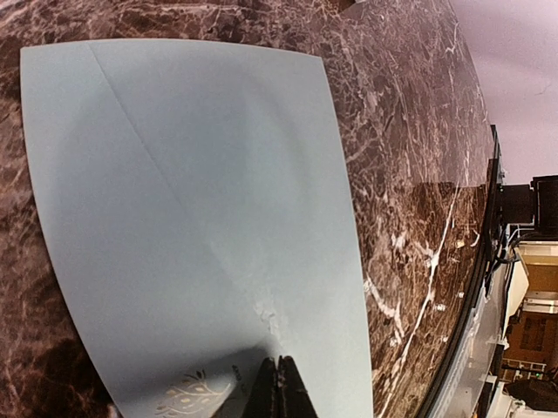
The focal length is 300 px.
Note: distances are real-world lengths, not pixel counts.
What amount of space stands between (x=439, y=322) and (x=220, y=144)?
237 mm

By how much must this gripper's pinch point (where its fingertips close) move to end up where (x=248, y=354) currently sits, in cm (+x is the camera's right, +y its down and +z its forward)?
(-1.0, -0.6, -0.1)

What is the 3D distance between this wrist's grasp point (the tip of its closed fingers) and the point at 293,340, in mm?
15

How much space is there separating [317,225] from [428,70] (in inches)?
7.78

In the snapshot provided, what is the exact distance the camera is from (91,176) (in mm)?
63

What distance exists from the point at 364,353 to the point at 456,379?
0.852 feet

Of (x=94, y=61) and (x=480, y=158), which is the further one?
(x=480, y=158)

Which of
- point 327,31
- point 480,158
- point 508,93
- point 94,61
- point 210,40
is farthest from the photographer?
point 508,93

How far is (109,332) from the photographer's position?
6.4 centimetres

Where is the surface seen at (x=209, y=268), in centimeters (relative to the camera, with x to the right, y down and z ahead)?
(-1.8, 1.7, 8.4)

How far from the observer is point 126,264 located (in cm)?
6.9

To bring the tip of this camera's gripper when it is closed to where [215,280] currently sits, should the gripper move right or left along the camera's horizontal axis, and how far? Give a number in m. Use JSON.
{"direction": "left", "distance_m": 0.019}

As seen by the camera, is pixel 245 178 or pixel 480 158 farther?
pixel 480 158

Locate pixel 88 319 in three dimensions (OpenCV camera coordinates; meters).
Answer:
(-0.045, 0.027, 0.061)

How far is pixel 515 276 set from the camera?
582 mm

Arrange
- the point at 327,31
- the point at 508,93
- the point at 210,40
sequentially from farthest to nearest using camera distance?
1. the point at 508,93
2. the point at 327,31
3. the point at 210,40

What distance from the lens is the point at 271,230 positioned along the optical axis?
99mm

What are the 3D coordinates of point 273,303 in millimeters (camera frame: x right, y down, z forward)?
(1, 32, 99)

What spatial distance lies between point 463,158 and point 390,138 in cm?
17.7

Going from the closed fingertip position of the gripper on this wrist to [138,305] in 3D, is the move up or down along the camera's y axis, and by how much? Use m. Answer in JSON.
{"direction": "up", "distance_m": 0.029}

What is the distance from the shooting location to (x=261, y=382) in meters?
0.07

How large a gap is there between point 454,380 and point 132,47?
16.06 inches

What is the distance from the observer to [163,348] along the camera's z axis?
74mm

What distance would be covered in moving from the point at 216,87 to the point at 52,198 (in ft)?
0.19

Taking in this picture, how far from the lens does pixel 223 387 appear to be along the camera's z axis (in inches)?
3.34

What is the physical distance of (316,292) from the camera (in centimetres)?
11.3

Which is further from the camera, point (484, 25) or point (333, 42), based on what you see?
point (484, 25)
